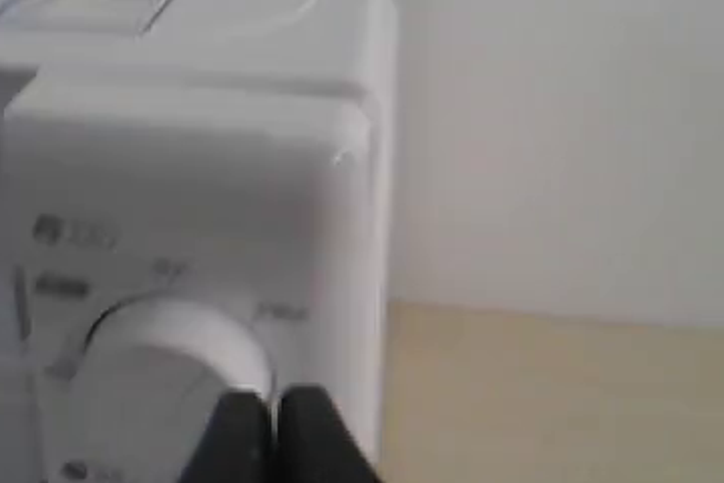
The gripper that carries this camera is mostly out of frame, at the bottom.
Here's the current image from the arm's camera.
Aligning with the microwave at (11, 168). Lateral correction? Vertical correction? left by 0.056 m; up by 0.002 m
How much farther forward along the tool axis is the microwave at (11, 168) than the fingertips? around 0.105 m
